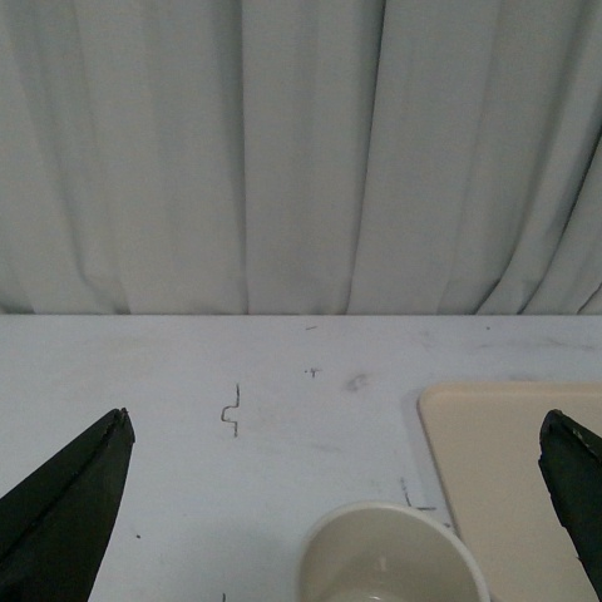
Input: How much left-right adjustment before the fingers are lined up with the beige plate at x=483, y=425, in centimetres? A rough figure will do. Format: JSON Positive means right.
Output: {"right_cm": 18}
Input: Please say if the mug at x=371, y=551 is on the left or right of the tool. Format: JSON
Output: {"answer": "right"}
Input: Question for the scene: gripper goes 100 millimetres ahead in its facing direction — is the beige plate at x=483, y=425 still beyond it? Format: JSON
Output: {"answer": true}
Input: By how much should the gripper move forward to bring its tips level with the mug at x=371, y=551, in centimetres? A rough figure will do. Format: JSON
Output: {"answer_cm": 11}
